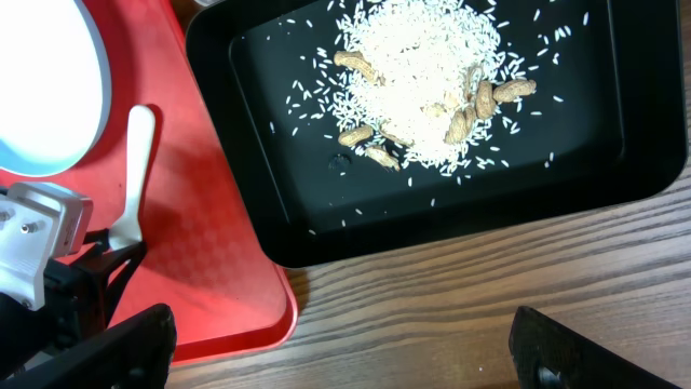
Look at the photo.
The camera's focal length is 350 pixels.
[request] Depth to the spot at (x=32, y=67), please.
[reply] 29.7 centimeters
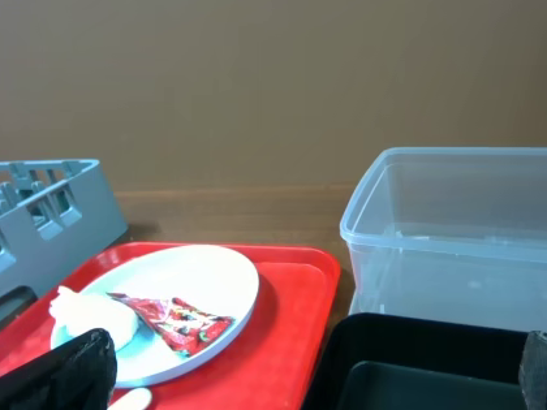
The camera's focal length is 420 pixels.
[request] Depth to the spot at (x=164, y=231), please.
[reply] 58.3 centimeters
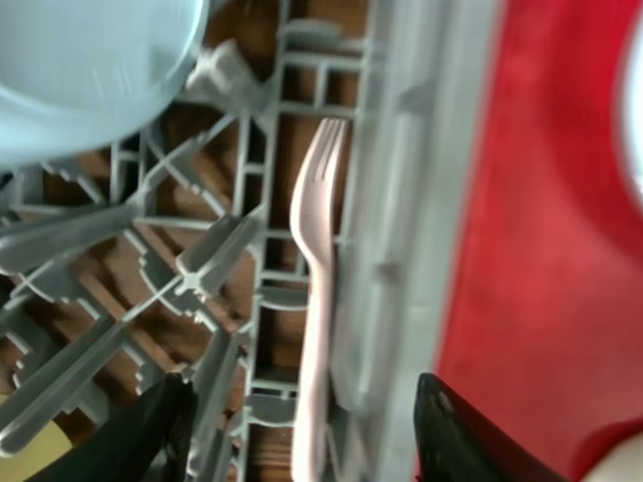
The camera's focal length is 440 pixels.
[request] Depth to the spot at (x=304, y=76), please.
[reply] 18.0 centimeters
